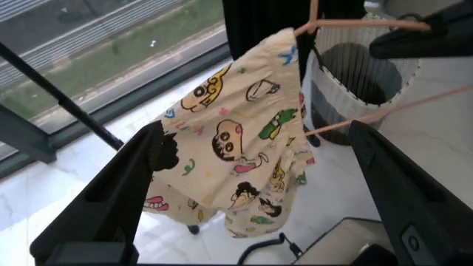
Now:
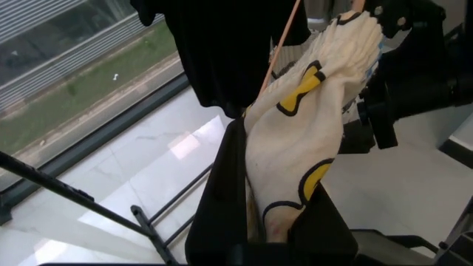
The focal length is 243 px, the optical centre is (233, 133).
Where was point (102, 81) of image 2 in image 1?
[140, 46]
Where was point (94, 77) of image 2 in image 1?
[134, 41]
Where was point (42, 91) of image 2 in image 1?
[86, 49]
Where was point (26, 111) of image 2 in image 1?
[70, 67]
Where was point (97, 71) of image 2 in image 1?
[137, 35]
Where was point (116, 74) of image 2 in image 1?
[153, 41]
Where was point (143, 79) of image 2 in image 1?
[179, 48]
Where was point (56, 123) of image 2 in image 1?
[95, 81]
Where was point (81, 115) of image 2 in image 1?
[118, 77]
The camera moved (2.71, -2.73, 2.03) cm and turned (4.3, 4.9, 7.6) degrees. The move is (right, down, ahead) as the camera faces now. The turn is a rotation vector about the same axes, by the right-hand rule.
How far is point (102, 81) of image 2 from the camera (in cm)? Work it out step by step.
Same point in image 1: (140, 46)
Lens distortion: small
Corrected for the turn = (140, 46) rotated by (-4.3, -4.9, -7.6) degrees = (108, 78)
Disparity in x = 108 - 102 = 6 px, too small to triangulate
Estimated depth: about 132.7 cm
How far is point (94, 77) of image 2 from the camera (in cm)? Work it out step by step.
Same point in image 1: (134, 41)
Lens distortion: small
Corrected for the turn = (134, 41) rotated by (-4.3, -4.9, -7.6) degrees = (101, 73)
Disparity in x = 101 - 94 = 7 px, too small to triangulate
Estimated depth: about 129.1 cm
